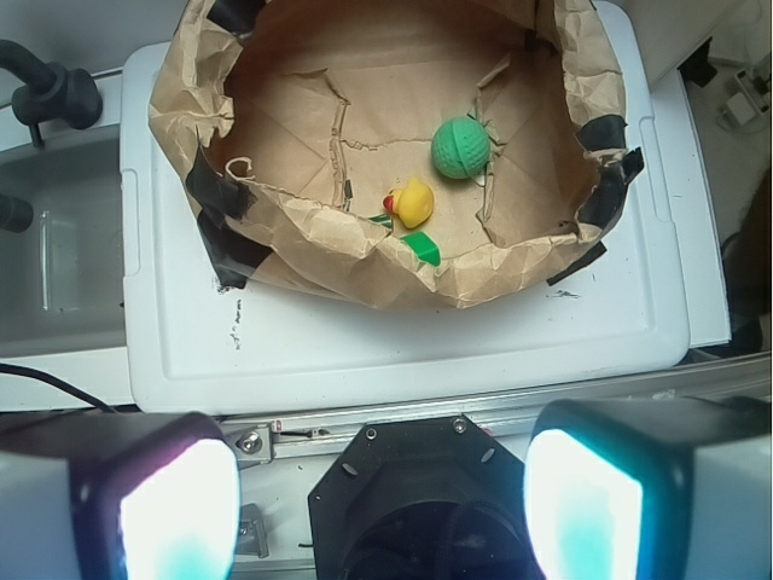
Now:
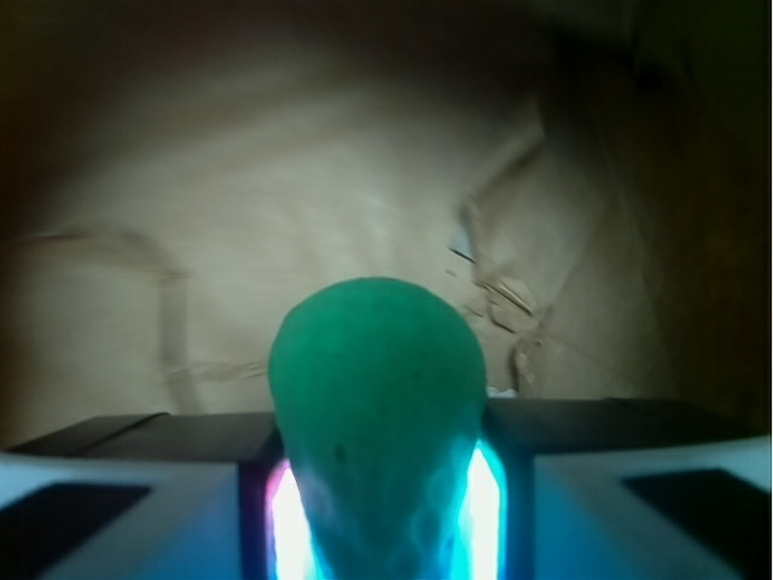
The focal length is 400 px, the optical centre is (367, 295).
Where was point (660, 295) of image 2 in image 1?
[556, 148]
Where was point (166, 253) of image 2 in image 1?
[344, 92]
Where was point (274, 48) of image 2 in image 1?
[409, 17]
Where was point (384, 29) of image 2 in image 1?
[454, 18]
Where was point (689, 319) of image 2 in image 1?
[568, 159]
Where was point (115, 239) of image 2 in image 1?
[323, 83]
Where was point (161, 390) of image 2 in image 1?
[330, 149]
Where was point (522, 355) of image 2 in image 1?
[489, 162]
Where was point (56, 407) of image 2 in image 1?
[278, 149]
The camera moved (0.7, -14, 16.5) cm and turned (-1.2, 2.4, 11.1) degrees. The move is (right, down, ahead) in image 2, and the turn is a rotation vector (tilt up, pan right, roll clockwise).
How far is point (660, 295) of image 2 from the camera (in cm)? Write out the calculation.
Match in image 1: (556, 148)
Lens distortion: too large to triangulate
Depth ≈ 12.8 cm
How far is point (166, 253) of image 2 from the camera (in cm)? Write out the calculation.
Match in image 1: (344, 92)
Lens distortion: small
Without the rotation = (344, 92) rotated by (1.2, -2.4, -11.1) degrees = (287, 90)
Shift in y = 90 - 253 = -163 px
Pixels from centre = 90 - 295 = -205 px
Depth = (focal length * move down - pixels from centre * move ahead) / shift = (400 * (-14) - (-205) * 16.5) / (-163) = (-5600 - (-3382.5)) / (-163) = -2217.5 / (-163) = 13.6 cm
